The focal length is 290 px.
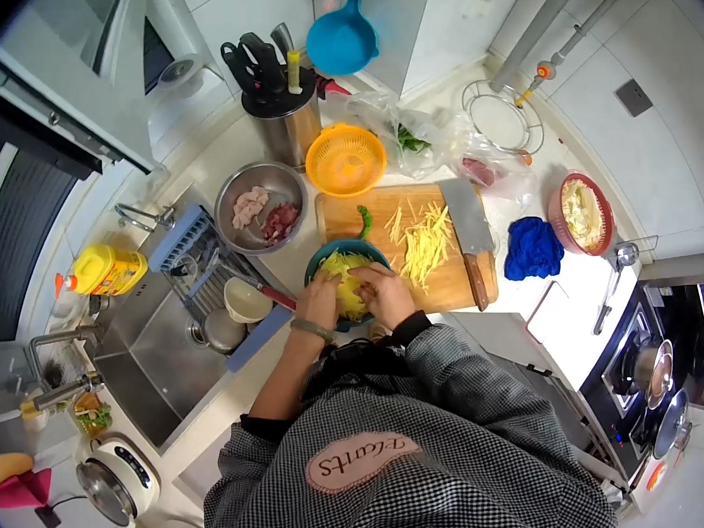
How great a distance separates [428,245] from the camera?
61.4 cm

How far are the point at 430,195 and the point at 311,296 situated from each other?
0.374 metres

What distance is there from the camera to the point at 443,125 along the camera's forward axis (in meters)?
0.612

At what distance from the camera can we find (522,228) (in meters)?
0.638

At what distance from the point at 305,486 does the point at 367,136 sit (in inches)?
25.09

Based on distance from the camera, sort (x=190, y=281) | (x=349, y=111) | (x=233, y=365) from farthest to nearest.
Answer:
1. (x=190, y=281)
2. (x=233, y=365)
3. (x=349, y=111)

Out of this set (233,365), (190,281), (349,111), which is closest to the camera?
(349,111)

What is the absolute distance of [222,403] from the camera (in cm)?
58.6

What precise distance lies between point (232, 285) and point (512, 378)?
64.5 centimetres

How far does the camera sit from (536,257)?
0.632 meters

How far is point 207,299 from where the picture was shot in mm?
699

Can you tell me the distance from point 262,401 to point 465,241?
20.57 inches

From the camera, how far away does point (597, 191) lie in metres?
0.593

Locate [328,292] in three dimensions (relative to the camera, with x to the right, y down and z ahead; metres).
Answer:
(-0.036, 0.043, 0.438)

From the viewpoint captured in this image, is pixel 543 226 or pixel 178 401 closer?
pixel 543 226

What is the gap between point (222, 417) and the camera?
57.5 cm

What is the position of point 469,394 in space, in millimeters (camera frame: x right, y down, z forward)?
(167, 184, 353)

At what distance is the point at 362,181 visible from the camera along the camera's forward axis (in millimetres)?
637

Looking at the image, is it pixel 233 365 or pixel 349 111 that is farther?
pixel 233 365

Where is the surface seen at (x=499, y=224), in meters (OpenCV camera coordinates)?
(0.366, -0.104, 0.647)

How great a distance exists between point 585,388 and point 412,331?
704 mm

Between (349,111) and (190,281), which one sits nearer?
(349,111)

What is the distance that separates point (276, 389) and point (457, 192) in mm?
563
